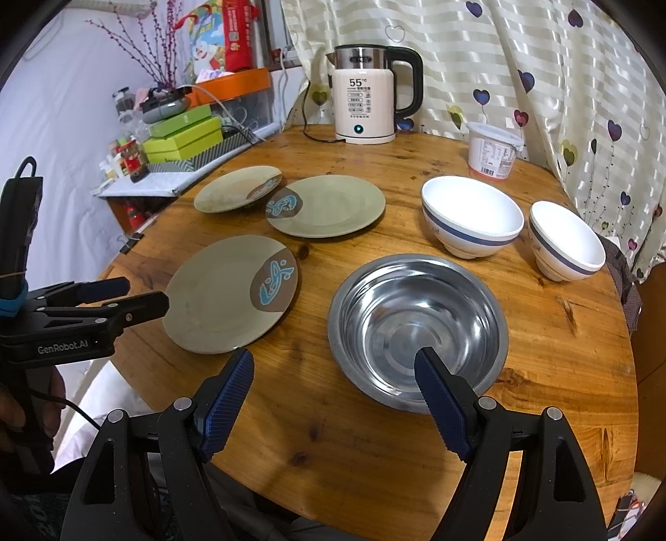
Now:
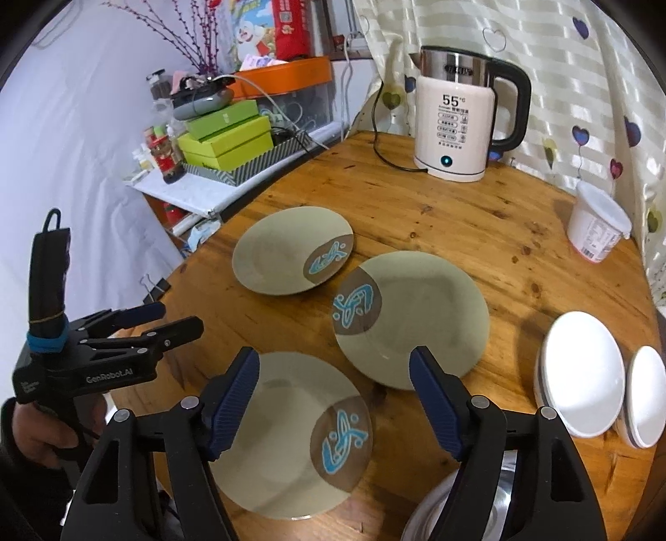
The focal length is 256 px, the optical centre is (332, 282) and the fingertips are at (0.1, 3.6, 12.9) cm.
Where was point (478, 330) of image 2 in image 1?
[379, 209]
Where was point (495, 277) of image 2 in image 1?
[395, 187]
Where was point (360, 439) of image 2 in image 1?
[288, 273]
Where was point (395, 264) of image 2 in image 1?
[313, 183]
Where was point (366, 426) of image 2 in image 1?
[292, 264]
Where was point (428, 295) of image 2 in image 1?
[338, 196]
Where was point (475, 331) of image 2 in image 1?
[376, 209]
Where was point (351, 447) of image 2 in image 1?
[282, 281]
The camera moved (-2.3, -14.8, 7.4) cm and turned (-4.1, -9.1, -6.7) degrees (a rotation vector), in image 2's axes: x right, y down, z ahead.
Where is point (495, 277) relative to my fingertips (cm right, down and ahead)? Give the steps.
Match in image 1: (395, 187)
Lens distortion: too large to triangulate
Estimated depth ≈ 25.7 cm
Right of the camera ≈ 19.2 cm
Down from the camera ≈ -0.6 cm
From the fingertips = (right, down, depth) − fingertips = (19.2, -0.6, 25.7) − (0.1, 3.6, 12.9) = (19.1, -4.2, 12.8) cm
Between the fingers? no
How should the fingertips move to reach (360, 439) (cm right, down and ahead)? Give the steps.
Match in image 1: (288, 273)
Lens distortion: too large to triangulate
Estimated depth ≈ 16.9 cm
Right of the camera ≈ 2.1 cm
Down from the camera ≈ 12.1 cm
From the fingertips = (right, down, depth) − fingertips = (2.1, 12.1, 16.9) − (0.1, 3.6, 12.9) = (2.0, 8.5, 4.0) cm
Between the fingers? no
